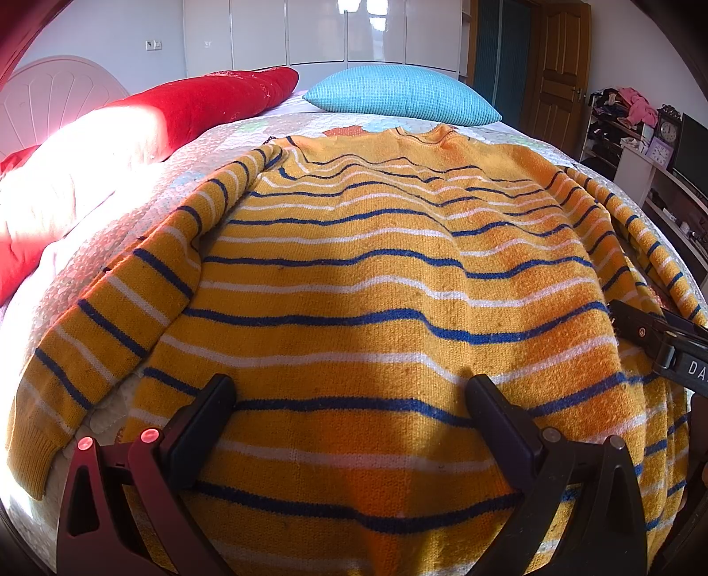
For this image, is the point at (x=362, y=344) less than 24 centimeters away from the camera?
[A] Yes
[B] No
A
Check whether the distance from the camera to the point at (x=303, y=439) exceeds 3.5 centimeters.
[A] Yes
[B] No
A
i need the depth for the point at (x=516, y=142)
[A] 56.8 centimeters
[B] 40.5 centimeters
B
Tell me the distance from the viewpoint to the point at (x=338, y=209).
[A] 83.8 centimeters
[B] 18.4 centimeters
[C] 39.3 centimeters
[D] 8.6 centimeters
B
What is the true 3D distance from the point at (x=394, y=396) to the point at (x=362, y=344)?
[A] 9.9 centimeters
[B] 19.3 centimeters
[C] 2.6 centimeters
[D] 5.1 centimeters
C
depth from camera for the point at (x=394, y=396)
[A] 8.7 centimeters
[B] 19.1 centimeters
A
